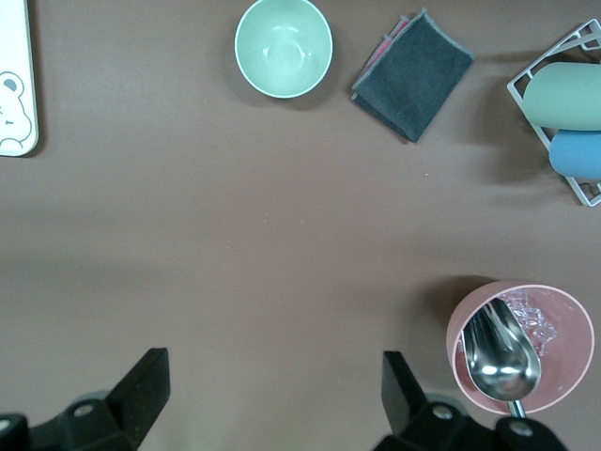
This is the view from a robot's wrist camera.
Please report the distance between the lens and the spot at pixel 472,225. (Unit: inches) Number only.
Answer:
21.8
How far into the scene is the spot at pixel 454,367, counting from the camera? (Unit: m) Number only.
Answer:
0.500
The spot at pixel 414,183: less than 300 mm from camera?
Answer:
No
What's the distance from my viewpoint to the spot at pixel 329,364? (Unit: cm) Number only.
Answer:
59.6
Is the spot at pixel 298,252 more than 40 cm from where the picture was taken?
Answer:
Yes
